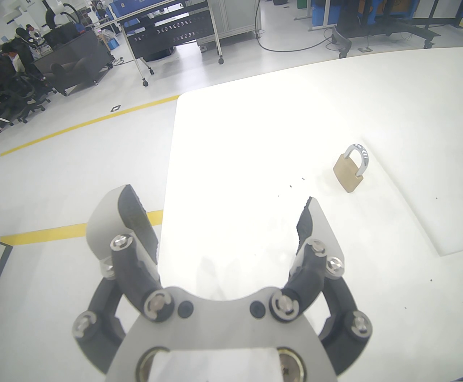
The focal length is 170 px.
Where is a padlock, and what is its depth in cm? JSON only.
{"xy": [348, 173], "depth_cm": 24.0}
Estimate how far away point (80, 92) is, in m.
2.876
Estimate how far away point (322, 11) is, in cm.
202.9
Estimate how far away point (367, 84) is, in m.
0.354
